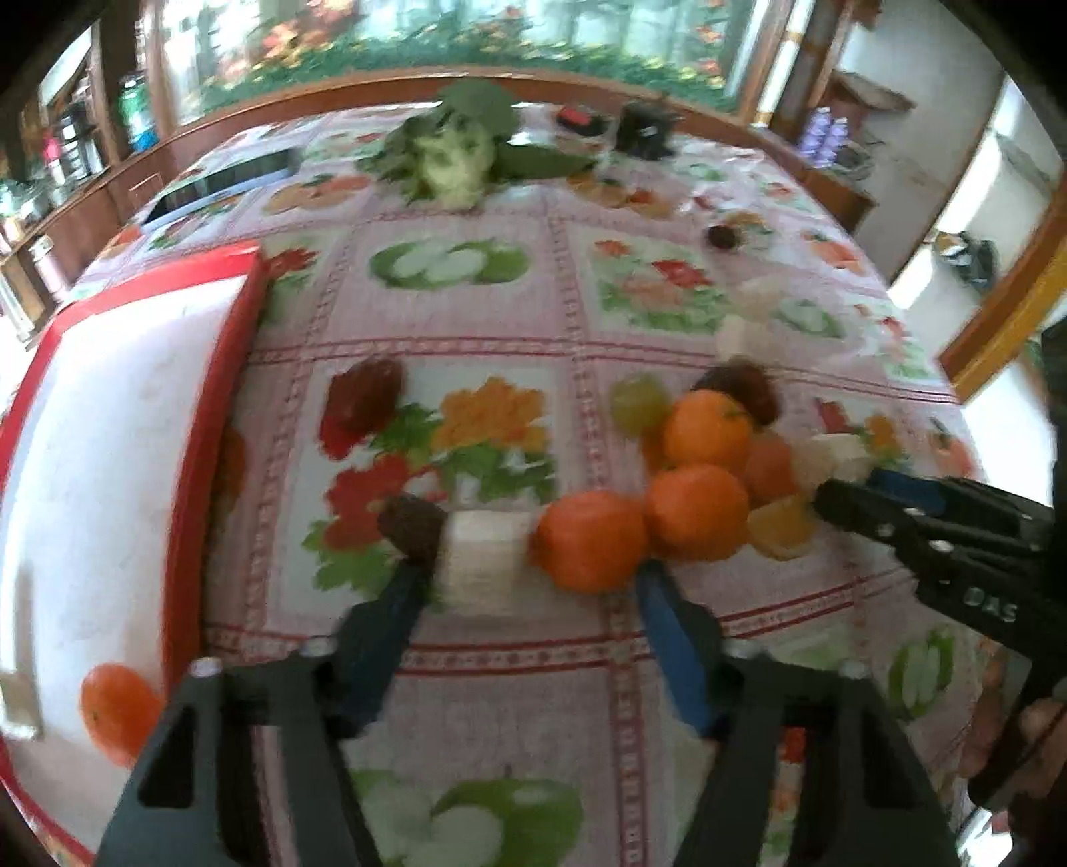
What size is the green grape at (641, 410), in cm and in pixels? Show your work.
Physical size ≈ 2.2 cm
Edges: (623, 378), (652, 428)
Size in pixels = √((652 − 623)² + (428 − 378)²) = 58 px
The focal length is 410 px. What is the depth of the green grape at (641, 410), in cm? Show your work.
Distance = focal length × physical size ÷ size in pixels = 410 × 2.2 ÷ 58 = 15.6 cm
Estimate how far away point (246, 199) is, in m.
0.233
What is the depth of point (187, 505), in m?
0.096
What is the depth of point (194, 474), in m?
0.102
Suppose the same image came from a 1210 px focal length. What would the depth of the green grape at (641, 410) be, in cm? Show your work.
Distance = focal length × physical size ÷ size in pixels = 1210 × 2.2 ÷ 58 = 45.9 cm
